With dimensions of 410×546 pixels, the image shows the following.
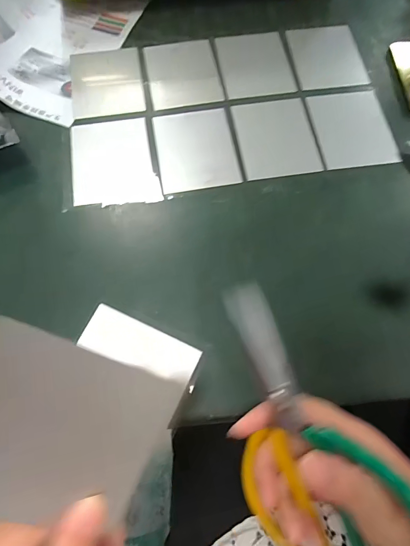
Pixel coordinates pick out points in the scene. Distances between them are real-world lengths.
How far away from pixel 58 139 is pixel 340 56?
0.34 metres

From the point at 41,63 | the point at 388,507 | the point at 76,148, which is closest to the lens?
the point at 388,507

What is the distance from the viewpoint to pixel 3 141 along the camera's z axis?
32.9 centimetres

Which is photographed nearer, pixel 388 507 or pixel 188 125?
pixel 388 507

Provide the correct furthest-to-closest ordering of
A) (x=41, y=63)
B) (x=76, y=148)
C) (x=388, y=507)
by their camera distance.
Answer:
(x=41, y=63) > (x=76, y=148) > (x=388, y=507)

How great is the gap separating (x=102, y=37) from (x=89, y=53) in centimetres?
2.8

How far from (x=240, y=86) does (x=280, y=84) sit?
1.85 inches

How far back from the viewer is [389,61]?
40.3cm

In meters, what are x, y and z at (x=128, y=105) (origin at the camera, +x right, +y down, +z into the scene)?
(-0.085, -0.187, 0.377)

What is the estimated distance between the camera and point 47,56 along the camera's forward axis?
1.303ft

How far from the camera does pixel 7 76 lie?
1.221 feet

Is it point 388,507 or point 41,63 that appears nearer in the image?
point 388,507

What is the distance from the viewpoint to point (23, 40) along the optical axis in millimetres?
391

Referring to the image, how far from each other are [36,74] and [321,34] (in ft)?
1.13

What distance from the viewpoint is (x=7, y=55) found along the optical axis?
0.38m

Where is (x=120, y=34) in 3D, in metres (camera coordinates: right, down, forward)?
(-0.102, -0.290, 0.410)

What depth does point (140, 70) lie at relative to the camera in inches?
15.56

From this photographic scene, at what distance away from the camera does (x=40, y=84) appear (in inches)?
14.99

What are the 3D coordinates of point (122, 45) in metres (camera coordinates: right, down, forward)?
(-0.099, -0.275, 0.407)

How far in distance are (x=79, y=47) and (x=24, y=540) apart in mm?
471

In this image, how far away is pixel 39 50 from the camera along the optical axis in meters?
0.40

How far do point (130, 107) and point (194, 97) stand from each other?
0.07 meters
